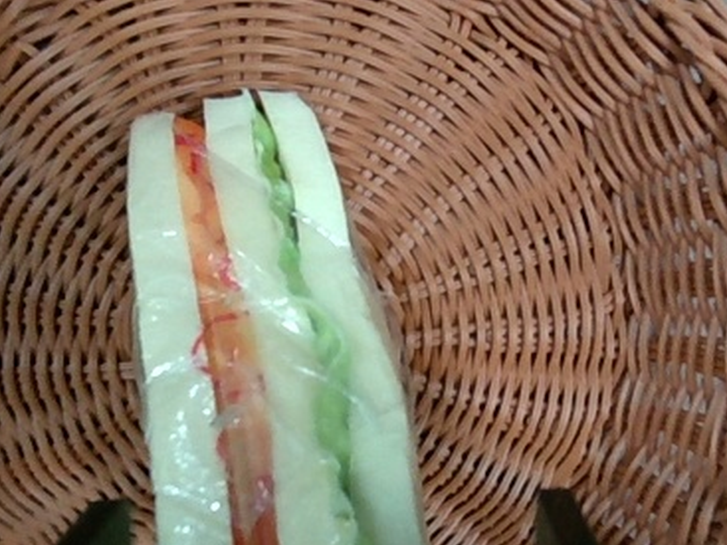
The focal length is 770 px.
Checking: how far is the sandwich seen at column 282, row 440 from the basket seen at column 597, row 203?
13.1 cm.
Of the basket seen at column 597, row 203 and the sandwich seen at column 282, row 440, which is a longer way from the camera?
The basket.
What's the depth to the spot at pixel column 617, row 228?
22.8 cm.
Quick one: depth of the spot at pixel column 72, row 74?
22.1 cm.
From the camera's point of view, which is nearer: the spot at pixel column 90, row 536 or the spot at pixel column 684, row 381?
The spot at pixel column 90, row 536.
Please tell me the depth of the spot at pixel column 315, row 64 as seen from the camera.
22.0 cm.
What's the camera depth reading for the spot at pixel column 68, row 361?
23.9 cm.
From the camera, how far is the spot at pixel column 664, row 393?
22.2 cm.
